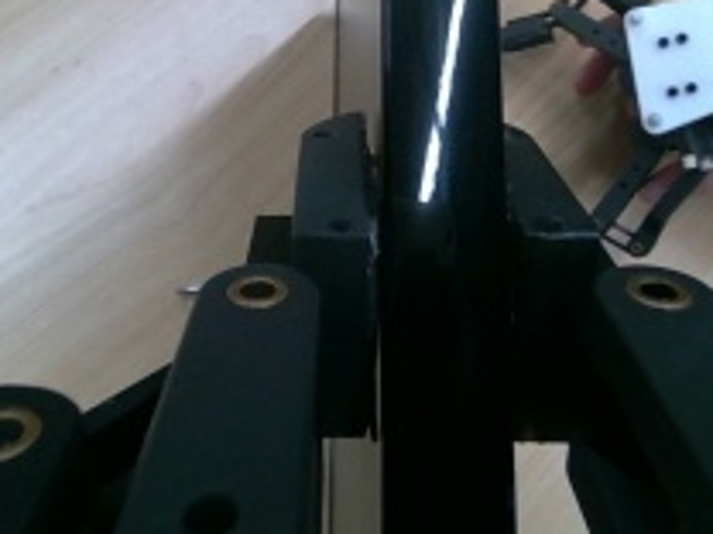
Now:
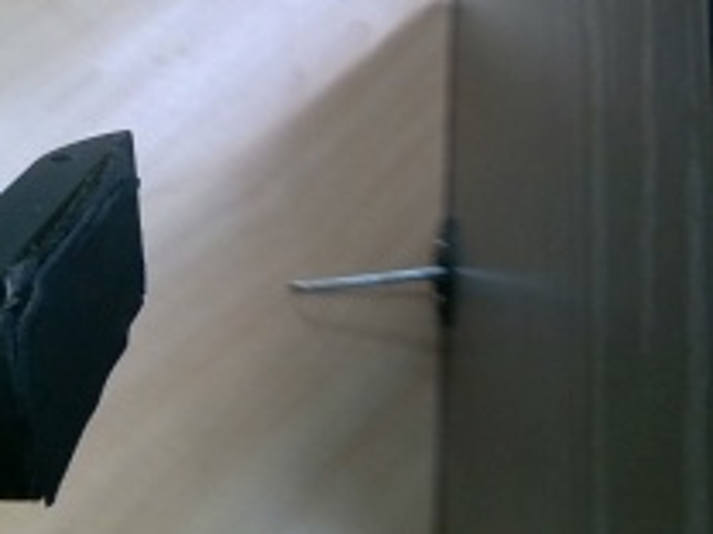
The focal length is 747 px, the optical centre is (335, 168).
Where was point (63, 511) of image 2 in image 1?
out of view
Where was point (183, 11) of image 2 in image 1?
[79, 24]
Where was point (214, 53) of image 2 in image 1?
[109, 64]
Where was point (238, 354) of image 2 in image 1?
[130, 360]
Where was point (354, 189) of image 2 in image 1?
[249, 197]
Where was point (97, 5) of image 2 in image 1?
out of view
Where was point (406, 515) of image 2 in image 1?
hidden
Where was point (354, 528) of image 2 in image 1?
hidden
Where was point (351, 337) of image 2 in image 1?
hidden
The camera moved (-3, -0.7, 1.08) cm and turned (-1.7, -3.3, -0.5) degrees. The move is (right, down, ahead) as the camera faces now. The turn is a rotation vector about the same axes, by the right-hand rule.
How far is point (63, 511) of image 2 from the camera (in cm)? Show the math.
In image 1: out of view, so can't triangulate
Estimated depth ≈ 30.7 cm
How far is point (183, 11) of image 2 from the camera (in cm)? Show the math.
In image 1: (79, 24)
Lens distortion: small
Corrected for the turn = (79, 24) rotated by (1.7, 3.3, 0.5) degrees = (126, 2)
Shift in x = 126 - 183 = -57 px
Pixels from centre = 126 - 335 = -209 px
Depth = (focal length · move right - pixels from centre · move ahead) / shift = (747 · (-3) - (-209) · 1.08) / (-57) = (-2241 - (-225.72)) / (-57) = -2015.28 / (-57) = 35.4 cm
